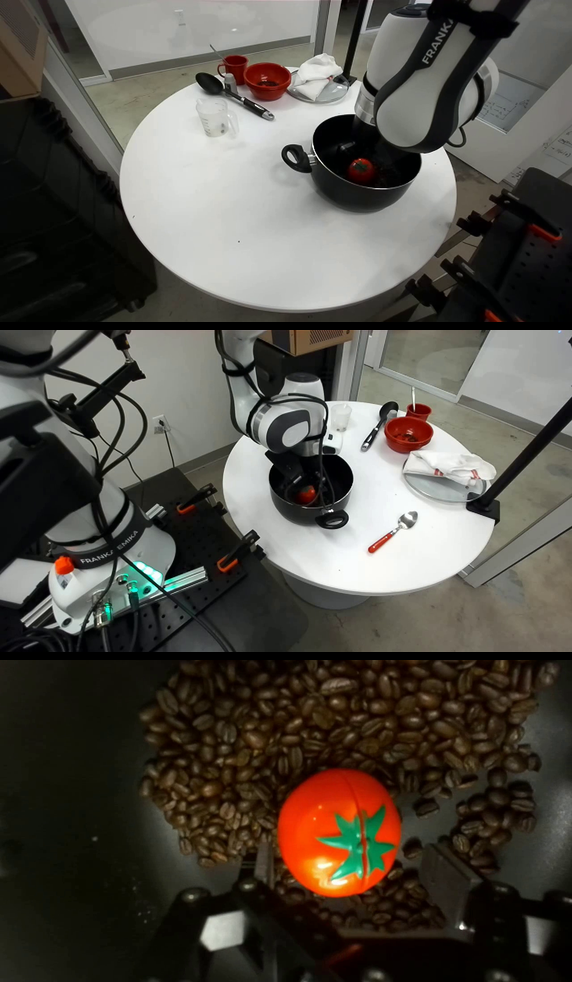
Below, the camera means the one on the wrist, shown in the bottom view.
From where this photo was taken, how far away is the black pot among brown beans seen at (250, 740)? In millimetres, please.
159 mm

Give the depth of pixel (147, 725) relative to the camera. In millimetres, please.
156 mm

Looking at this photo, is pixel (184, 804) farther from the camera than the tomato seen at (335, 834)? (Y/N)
Y

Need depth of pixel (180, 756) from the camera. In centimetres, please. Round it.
17 cm

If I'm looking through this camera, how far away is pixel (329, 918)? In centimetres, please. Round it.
20 cm

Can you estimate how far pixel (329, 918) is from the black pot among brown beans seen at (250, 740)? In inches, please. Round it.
5 in

